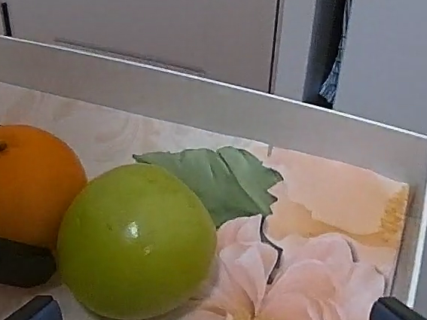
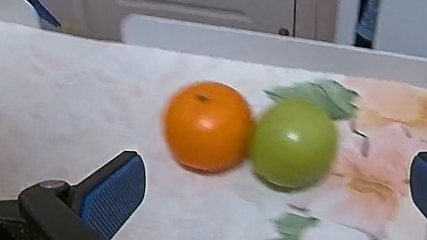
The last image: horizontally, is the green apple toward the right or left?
right

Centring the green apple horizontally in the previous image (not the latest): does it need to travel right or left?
right

